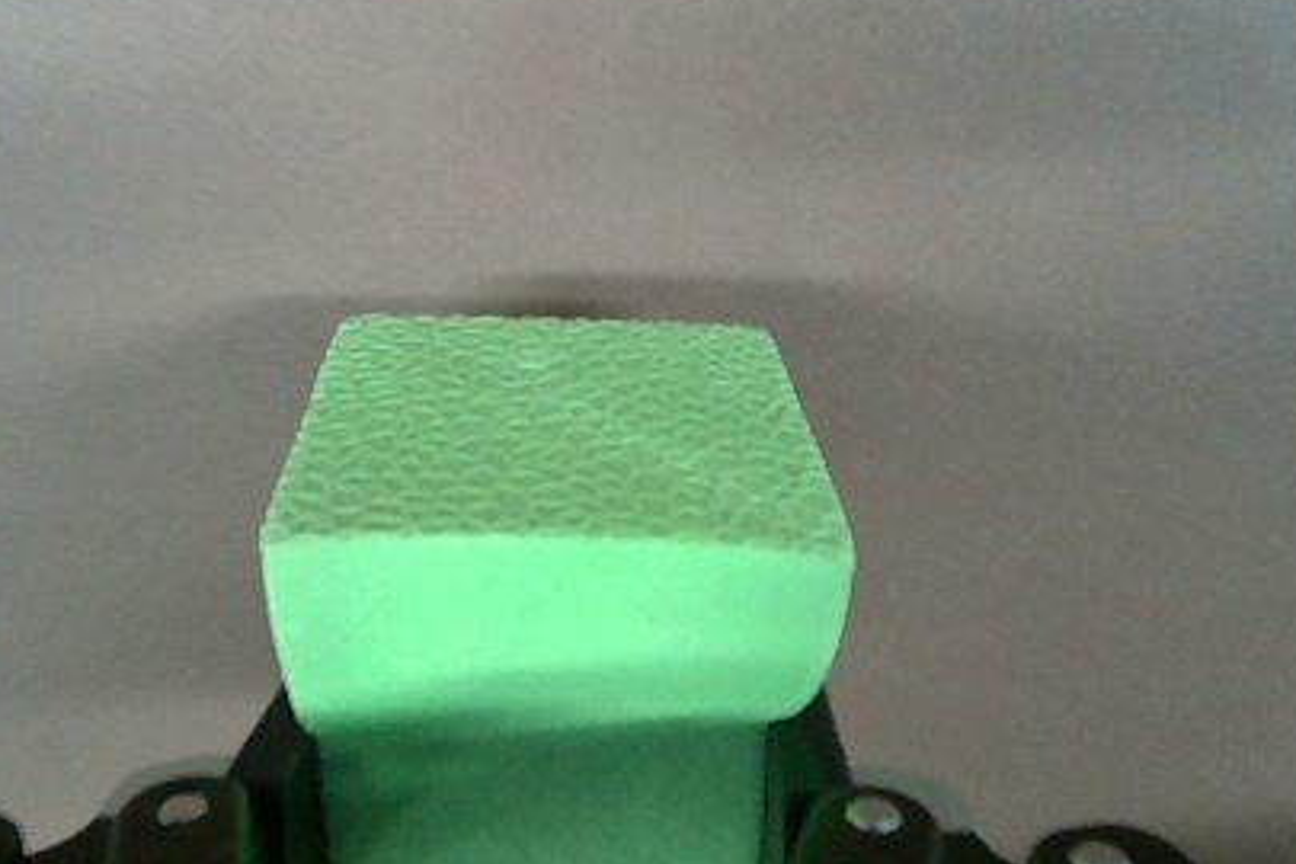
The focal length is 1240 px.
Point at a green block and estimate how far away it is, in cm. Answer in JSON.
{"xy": [558, 555], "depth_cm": 12.2}
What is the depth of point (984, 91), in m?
0.217
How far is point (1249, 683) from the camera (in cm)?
25.1
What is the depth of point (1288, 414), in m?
0.236
